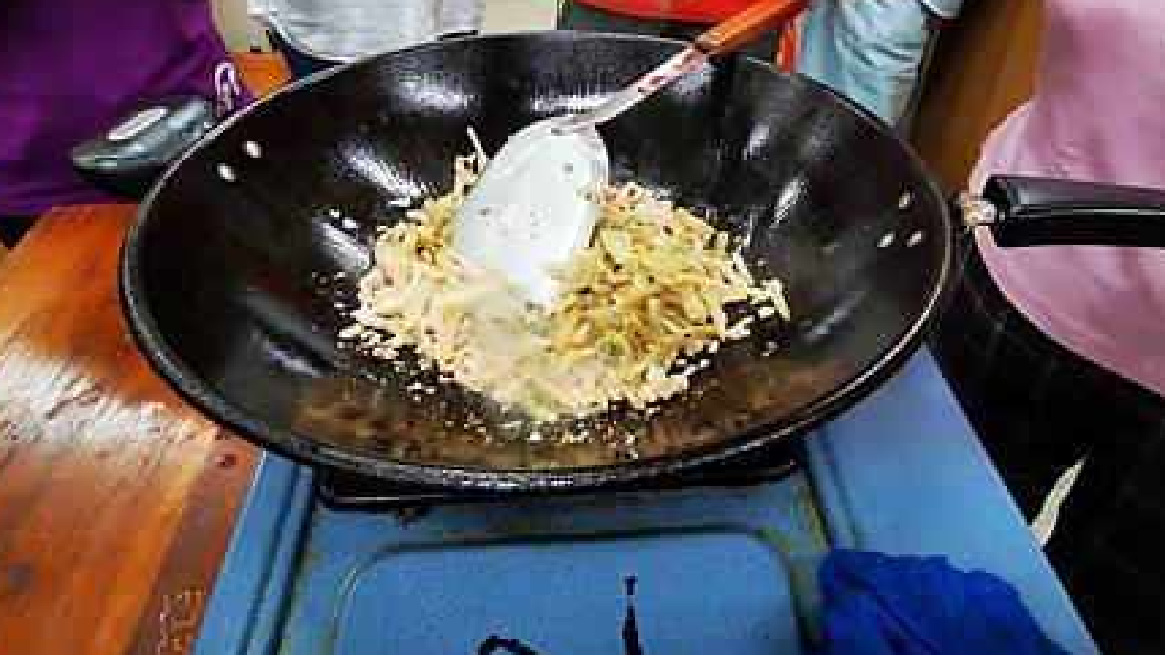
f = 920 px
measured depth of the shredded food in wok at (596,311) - 472 millimetres
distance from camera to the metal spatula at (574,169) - 521 millimetres
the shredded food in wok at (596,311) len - 221 millimetres
